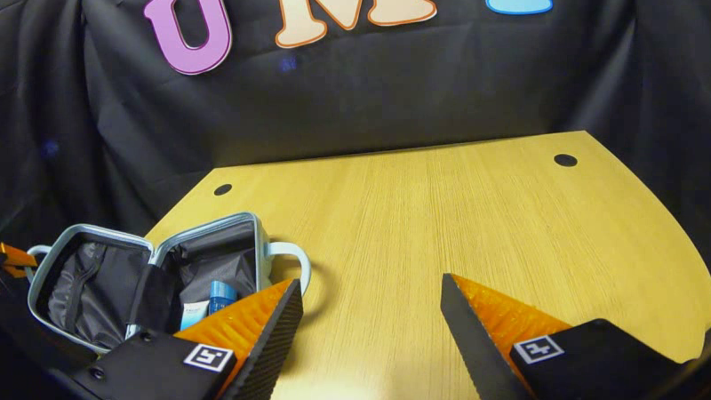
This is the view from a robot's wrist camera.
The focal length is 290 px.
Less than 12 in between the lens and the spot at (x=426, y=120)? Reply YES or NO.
NO
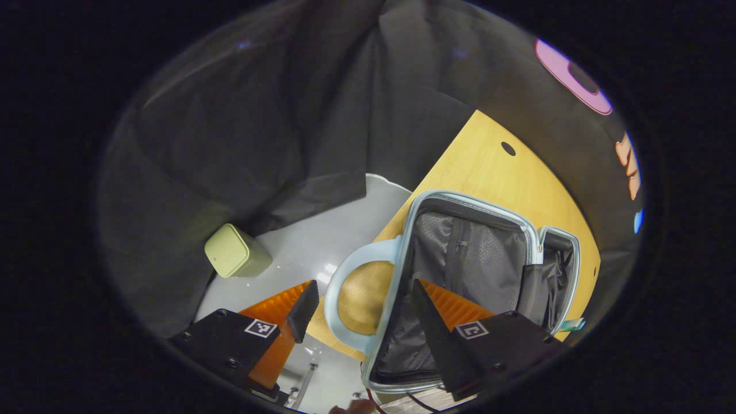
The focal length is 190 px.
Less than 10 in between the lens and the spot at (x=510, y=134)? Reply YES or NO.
NO
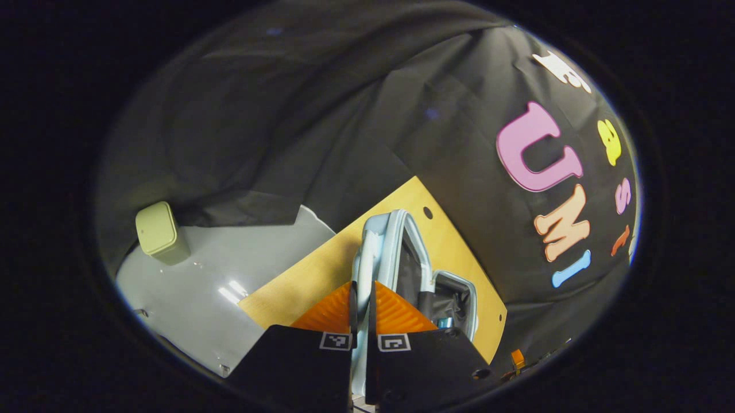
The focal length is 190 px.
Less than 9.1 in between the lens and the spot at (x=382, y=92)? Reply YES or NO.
NO
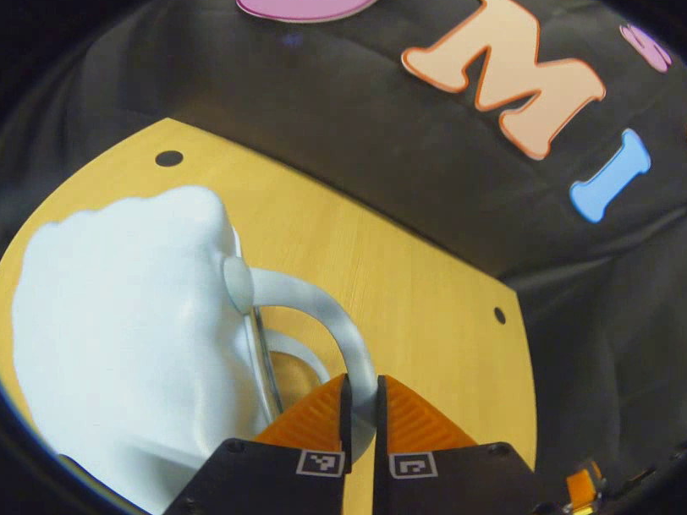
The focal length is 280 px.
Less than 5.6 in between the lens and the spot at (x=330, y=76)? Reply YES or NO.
NO
